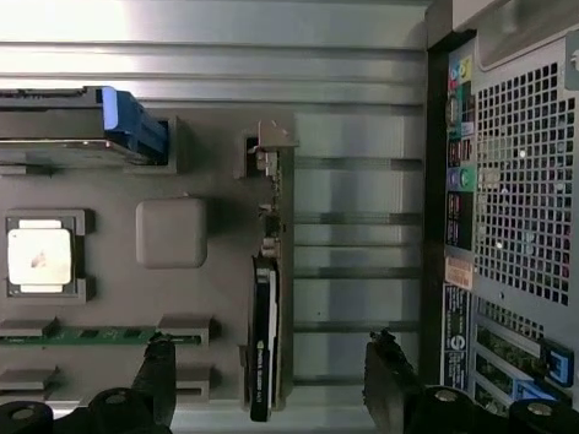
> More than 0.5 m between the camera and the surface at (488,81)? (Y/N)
N
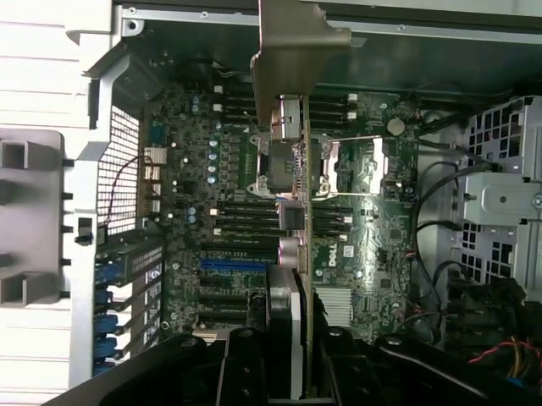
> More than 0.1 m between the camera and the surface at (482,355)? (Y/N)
Y
